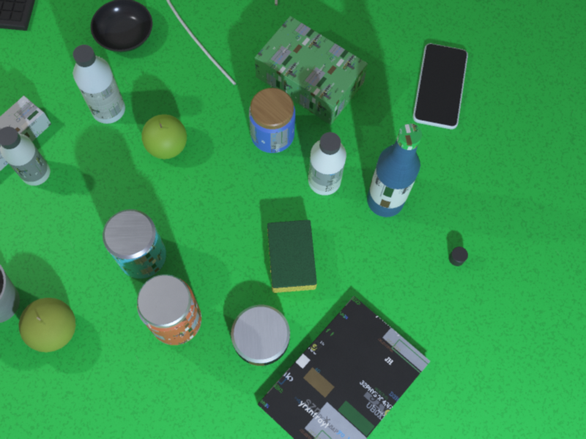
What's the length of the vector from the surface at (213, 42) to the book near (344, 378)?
Approximately 61.1 cm.

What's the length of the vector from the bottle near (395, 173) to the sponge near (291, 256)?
Approximately 20.5 cm.

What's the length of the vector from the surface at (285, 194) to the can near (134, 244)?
Approximately 26.6 cm.

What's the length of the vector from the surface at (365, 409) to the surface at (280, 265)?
Approximately 24.0 cm.

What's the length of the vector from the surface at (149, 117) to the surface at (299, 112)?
Approximately 24.9 cm.

